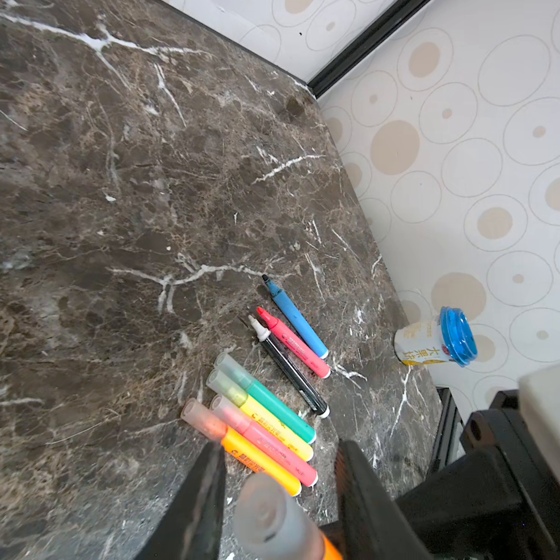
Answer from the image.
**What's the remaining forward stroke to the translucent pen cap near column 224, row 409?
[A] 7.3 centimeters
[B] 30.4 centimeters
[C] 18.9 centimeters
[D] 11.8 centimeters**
D

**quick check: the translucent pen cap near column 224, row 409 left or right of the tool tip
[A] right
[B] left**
B

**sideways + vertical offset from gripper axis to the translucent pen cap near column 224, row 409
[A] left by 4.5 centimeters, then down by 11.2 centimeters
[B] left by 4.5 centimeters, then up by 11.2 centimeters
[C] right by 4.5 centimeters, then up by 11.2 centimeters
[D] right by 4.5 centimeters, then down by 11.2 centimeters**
A

